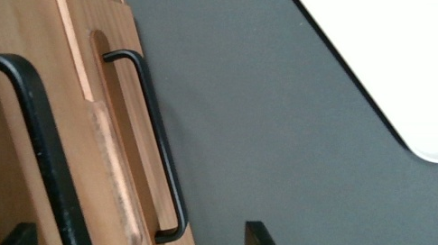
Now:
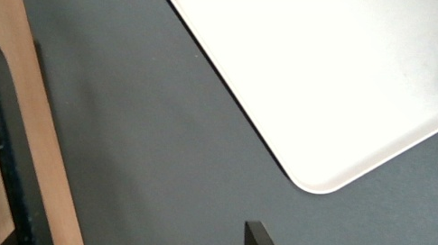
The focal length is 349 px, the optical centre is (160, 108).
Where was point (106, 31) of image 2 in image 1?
[204, 4]
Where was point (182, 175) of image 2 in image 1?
[287, 147]
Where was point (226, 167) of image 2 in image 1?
[334, 138]
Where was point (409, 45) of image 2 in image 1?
out of view
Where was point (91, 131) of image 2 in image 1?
[192, 106]
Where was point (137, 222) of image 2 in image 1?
[240, 194]
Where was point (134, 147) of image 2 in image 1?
[236, 120]
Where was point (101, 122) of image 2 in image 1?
[202, 96]
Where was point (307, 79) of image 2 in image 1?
[429, 41]
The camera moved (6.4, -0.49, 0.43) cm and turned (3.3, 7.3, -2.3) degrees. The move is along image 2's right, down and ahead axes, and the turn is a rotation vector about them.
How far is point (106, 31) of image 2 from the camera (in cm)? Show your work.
Match in image 1: (204, 4)
Lens distortion: small
With the camera's turn undone = (204, 4) rotated by (-3.3, -7.3, 2.3) degrees = (163, 27)
Shift in x = 163 - 106 = 57 px
Pixels from centre = 163 - 160 = 3 px
Depth = (focal length * move right - pixels from centre * move ahead) / shift = (349 * 6.4 - 3 * 0.43) / 57 = (2233.6 - 1.29) / 57 = 2232.31 / 57 = 39.2 cm
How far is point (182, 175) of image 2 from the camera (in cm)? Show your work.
Match in image 1: (287, 147)
Lens distortion: small
With the camera's turn undone = (287, 147) rotated by (-3.3, -7.3, 2.3) degrees = (237, 170)
Shift in x = 237 - 182 = 55 px
Pixels from centre = 237 - 160 = 77 px
Depth = (focal length * move right - pixels from centre * move ahead) / shift = (349 * 6.4 - 77 * 0.43) / 55 = (2233.6 - 33.11) / 55 = 2200.49 / 55 = 40.0 cm
